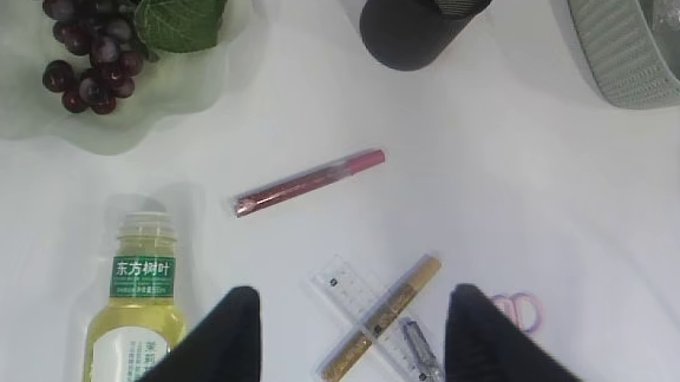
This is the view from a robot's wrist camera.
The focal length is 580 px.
**By how much, and which way, is the plate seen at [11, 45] off to the side of the gripper, in centimeters? Answer in JSON. Count right as positive.**
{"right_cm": -25.5}

**How far does the TCP still need to travel forward to reach the level of the plate, in centimeters? Answer in JSON.**
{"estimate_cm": 34.4}

**How far ahead along the tool axis is the bottle from the TCP, in centimeters? Answer in JSON.**
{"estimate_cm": 20.8}

**Looking at the gripper, is the bottle off to its left or its right? Answer in JSON.**
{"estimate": "left"}

**What's the camera's distance to the gold glue pen, in centimeters? Answer in JSON.**
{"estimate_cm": 46.3}

